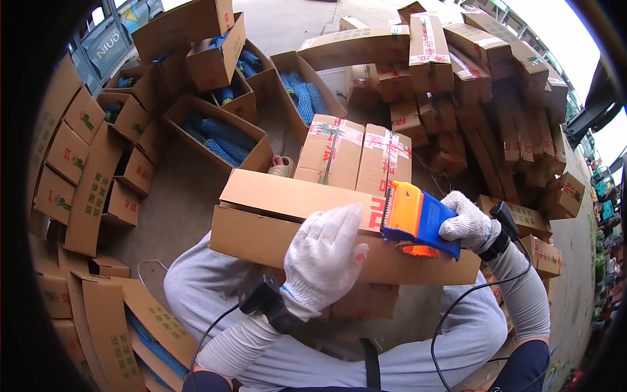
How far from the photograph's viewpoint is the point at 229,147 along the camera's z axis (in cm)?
65.2

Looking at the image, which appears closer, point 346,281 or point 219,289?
point 346,281

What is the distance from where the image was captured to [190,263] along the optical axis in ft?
1.140

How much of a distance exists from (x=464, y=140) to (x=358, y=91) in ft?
1.857

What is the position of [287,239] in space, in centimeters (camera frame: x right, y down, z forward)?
(-6.5, 5.9, 29.1)

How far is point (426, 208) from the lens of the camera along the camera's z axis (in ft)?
0.713

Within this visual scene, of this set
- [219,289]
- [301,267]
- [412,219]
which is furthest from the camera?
[219,289]

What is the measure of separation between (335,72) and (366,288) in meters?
1.150

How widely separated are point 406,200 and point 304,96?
0.724 m

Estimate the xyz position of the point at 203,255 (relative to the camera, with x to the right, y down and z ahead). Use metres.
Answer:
(-0.301, 0.130, 0.388)

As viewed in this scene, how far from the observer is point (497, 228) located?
227 mm

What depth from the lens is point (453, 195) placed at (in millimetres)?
255

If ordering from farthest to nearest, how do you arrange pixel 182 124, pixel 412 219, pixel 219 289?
pixel 182 124 > pixel 219 289 > pixel 412 219

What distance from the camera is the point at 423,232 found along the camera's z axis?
207mm

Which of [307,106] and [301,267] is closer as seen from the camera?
[301,267]

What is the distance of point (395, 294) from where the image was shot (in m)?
0.430

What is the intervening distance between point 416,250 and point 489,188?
2.615 feet

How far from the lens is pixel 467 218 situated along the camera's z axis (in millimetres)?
220

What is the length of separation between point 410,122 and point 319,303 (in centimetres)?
76.6

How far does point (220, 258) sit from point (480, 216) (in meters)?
0.531

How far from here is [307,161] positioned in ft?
1.664

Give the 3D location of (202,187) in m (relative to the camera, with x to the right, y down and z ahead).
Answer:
(-0.532, -0.051, 0.705)

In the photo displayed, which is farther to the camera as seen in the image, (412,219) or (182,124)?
(182,124)
